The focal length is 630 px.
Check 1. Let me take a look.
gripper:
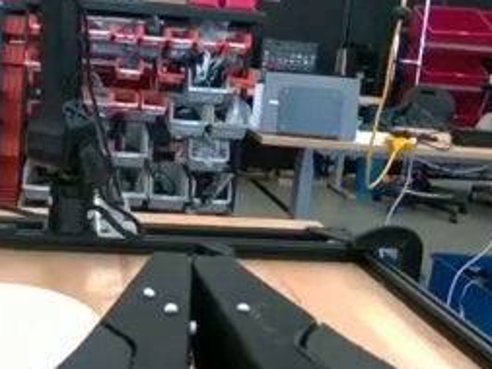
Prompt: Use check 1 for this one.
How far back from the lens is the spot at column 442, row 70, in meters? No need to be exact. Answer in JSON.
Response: {"value_m": 3.7}

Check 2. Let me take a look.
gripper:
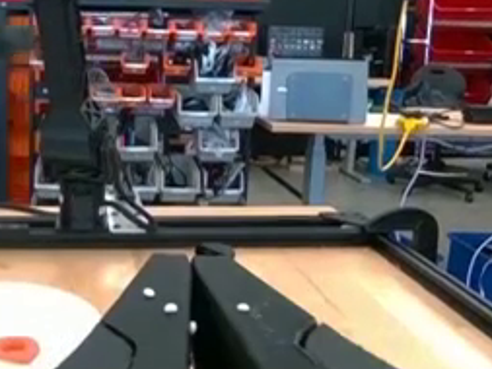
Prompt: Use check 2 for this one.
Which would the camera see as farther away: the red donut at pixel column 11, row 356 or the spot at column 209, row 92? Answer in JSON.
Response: {"value": "spot at column 209, row 92"}

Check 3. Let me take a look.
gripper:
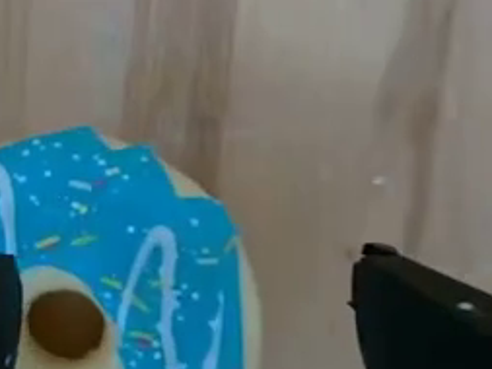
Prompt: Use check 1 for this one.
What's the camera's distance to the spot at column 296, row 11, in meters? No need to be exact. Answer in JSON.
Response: {"value_m": 4.5}

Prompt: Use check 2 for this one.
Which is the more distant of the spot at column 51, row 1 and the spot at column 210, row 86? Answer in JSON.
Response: {"value": "spot at column 210, row 86"}

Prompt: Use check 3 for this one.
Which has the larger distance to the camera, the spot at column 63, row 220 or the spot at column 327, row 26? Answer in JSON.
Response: {"value": "spot at column 327, row 26"}

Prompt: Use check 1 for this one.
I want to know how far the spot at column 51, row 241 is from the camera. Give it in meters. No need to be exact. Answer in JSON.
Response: {"value_m": 0.7}

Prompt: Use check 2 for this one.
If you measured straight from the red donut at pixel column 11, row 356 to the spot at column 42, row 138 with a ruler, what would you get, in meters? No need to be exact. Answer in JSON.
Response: {"value_m": 0.3}

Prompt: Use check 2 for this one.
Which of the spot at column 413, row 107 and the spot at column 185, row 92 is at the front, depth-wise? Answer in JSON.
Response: {"value": "spot at column 185, row 92"}

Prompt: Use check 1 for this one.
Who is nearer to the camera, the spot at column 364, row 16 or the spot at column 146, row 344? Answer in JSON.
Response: {"value": "spot at column 146, row 344"}

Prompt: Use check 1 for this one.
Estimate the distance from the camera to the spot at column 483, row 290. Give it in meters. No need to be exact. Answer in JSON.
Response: {"value_m": 3.1}

